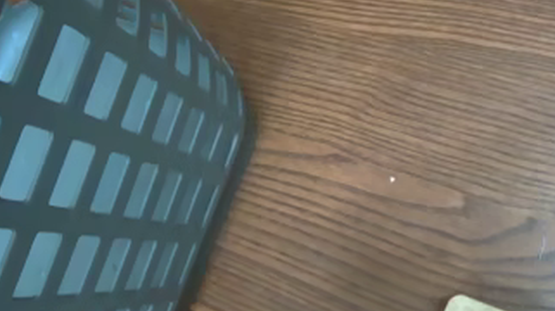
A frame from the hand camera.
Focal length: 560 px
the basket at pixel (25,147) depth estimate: 0.191 metres
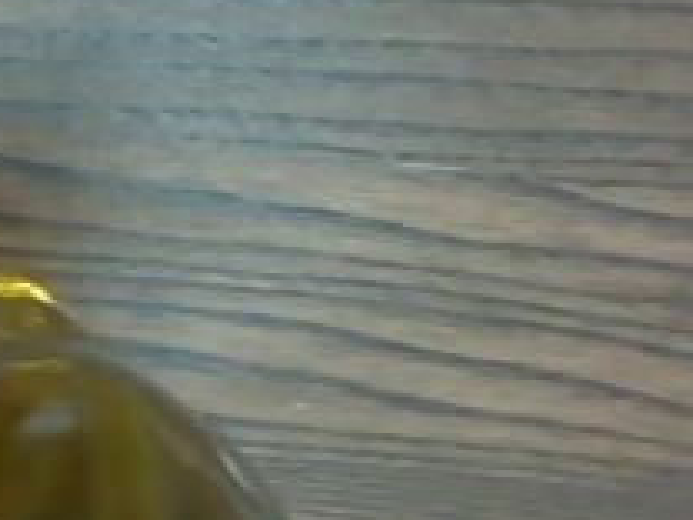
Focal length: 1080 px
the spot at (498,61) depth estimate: 0.221 metres
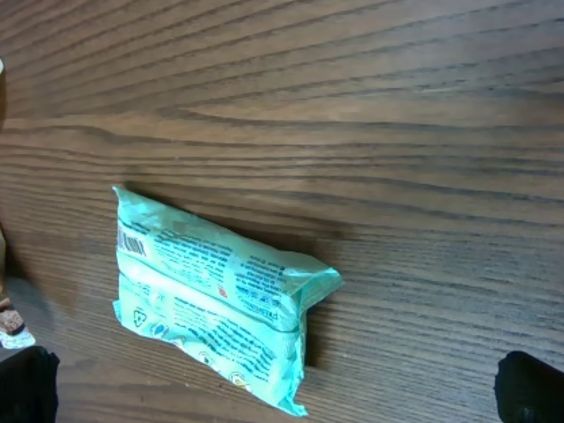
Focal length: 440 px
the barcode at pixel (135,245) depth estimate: 0.212 metres
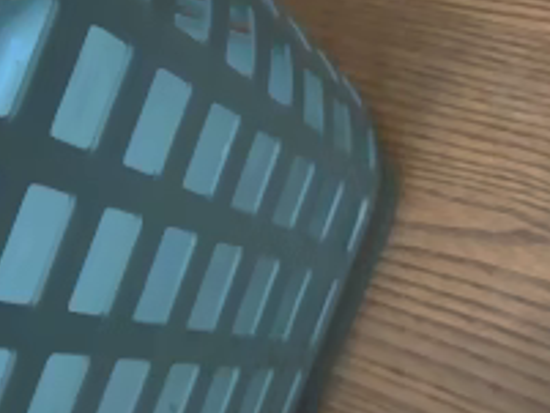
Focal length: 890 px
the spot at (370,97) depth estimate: 0.393 metres
